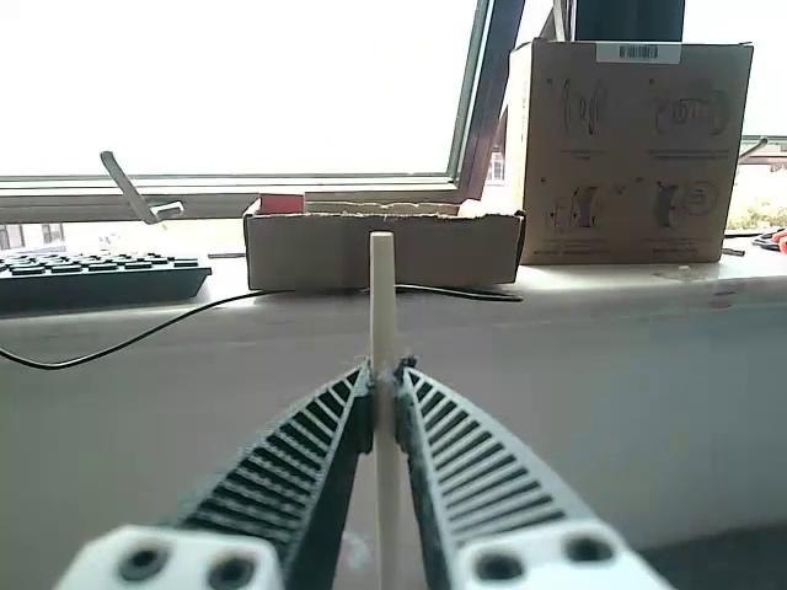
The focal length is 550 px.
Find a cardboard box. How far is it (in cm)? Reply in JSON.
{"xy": [627, 146], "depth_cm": 46.3}
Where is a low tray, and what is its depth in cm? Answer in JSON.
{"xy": [310, 255], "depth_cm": 35.8}
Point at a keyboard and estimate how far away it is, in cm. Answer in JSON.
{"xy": [100, 277], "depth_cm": 33.5}
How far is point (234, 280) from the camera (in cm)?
38.1
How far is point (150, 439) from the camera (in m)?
0.373
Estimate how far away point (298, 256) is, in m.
0.357
